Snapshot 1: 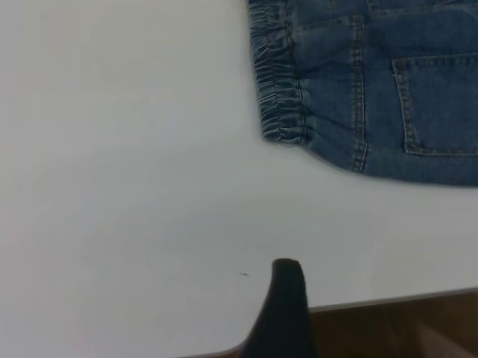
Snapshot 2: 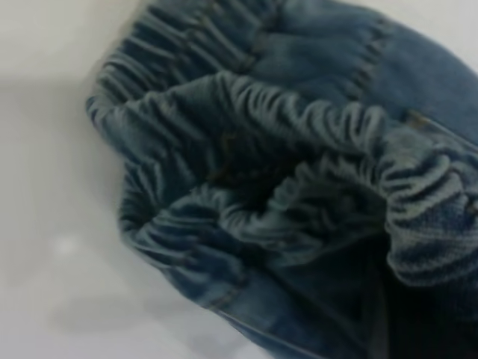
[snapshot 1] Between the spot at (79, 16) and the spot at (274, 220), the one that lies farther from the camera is the spot at (79, 16).
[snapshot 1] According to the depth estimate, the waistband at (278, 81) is 48.3 centimetres from the camera.
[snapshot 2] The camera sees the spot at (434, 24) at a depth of 22.0 centimetres.
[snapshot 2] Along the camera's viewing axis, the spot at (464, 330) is 9.5 centimetres out.
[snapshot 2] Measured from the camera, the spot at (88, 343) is 13.8 centimetres away.
